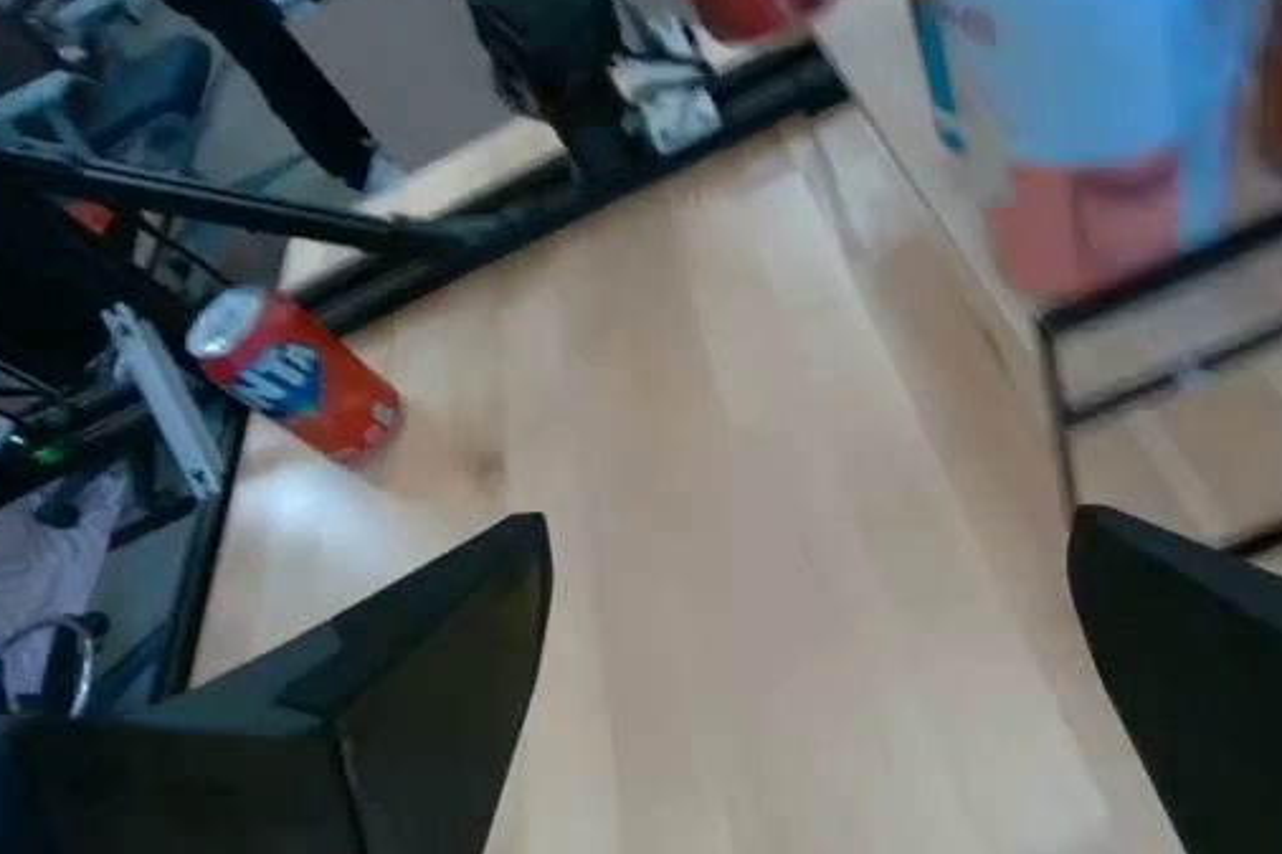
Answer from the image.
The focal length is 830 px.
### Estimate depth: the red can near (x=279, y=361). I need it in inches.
It's 19.1 inches away.

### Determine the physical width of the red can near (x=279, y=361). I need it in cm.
Something like 6.3 centimetres.

